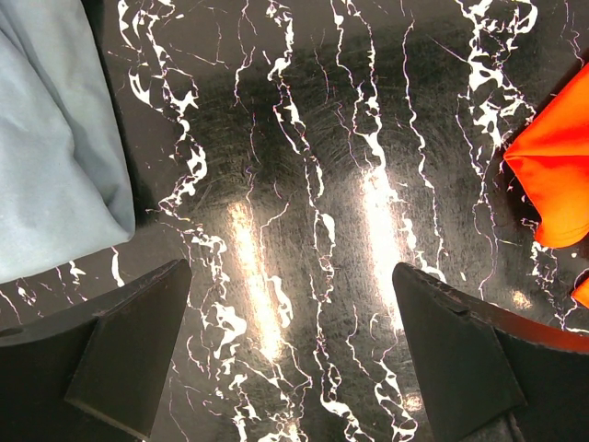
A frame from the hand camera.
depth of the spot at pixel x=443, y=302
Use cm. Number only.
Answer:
10.1
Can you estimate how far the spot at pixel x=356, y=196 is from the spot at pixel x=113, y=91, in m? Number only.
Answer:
0.221
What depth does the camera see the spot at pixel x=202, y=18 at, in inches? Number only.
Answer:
11.0
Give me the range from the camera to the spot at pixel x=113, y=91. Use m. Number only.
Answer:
0.292
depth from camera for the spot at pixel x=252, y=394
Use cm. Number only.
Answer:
35.8
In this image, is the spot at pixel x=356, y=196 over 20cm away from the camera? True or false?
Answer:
true
